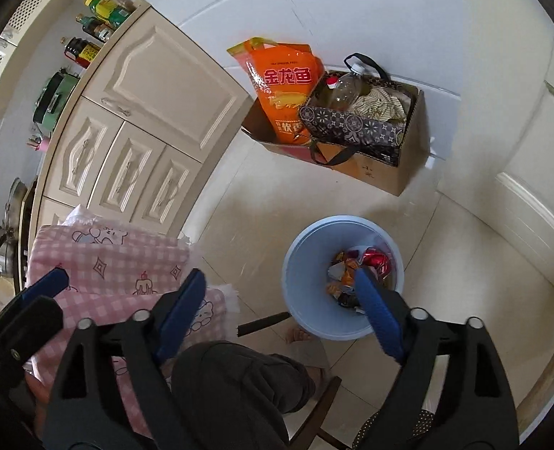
farther from camera: pixel (309, 288) or pixel (233, 184)?
pixel (233, 184)
Estimate depth: pixel (144, 128). I need it in centimetres. Roughly is fine.
70cm
What is the depth value of pixel (123, 65)? I need it in centimetres. Roughly is fine.
49cm
Check which of pixel (430, 66) and pixel (436, 135) is farther from the camera.
pixel (436, 135)
Find the distance between pixel (438, 182) and the camera. I need it in centimetres. Roughly is fine.
51cm
